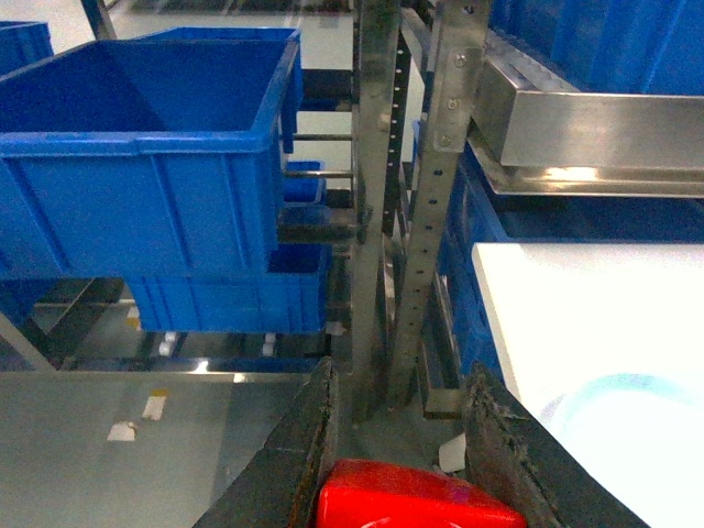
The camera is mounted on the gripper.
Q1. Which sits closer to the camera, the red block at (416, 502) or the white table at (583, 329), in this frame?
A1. the red block

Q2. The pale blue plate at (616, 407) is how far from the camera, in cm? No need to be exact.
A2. approx. 37 centimeters

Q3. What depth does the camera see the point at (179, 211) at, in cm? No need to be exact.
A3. approx. 45 centimeters

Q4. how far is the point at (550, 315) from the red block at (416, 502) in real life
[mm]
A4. approx. 419 millimeters

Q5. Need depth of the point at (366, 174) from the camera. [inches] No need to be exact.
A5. approx. 22 inches

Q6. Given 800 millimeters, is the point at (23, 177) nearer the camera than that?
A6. yep

